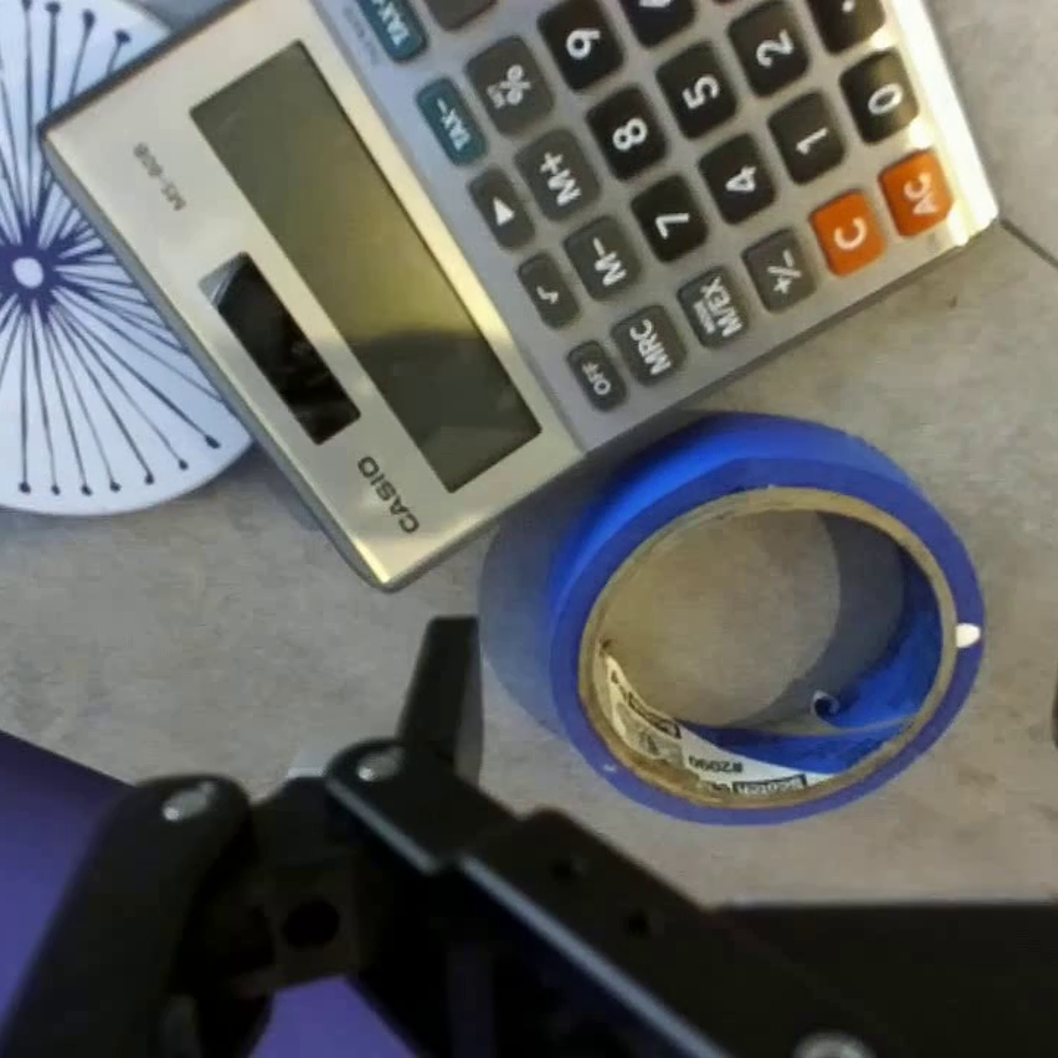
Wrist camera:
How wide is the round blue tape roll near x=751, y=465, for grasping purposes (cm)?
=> 9.0
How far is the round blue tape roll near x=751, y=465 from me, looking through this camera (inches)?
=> 8.2
